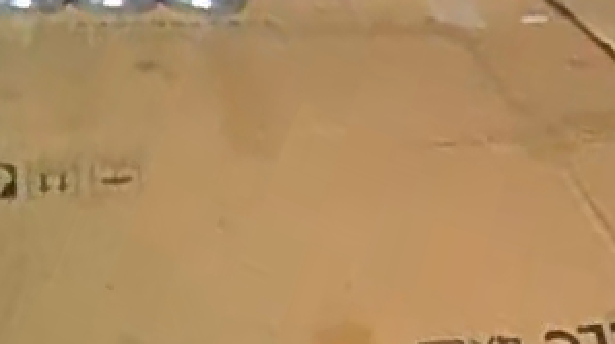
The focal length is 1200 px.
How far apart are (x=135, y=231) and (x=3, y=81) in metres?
0.245

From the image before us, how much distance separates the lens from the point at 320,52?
1195 millimetres

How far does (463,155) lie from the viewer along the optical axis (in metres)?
1.052

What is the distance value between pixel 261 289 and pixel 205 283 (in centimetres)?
4.1

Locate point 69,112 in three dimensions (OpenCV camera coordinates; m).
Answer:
(-0.201, -0.051, 1.023)

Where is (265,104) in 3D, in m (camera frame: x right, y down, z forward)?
(-0.038, -0.062, 1.080)

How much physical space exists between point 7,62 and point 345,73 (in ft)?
1.037

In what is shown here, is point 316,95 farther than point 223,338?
Yes

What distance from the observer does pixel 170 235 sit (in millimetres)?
916

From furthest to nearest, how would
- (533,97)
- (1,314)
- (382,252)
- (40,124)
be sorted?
(533,97) > (40,124) > (382,252) > (1,314)

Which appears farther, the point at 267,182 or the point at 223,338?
the point at 267,182

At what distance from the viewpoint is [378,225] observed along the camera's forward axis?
37.29 inches

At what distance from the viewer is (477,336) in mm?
873

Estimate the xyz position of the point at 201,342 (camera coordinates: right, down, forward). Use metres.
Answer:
(-0.074, 0.119, 0.849)

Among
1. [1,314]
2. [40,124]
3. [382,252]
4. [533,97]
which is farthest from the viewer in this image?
[533,97]

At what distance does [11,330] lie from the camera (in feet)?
2.697

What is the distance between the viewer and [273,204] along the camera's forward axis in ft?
3.116

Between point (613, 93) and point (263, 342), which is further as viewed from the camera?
point (613, 93)

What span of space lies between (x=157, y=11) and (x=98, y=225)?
0.380 m

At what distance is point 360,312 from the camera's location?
2.900ft

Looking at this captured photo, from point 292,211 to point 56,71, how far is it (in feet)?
0.930

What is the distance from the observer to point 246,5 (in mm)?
1261

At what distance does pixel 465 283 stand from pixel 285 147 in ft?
0.689
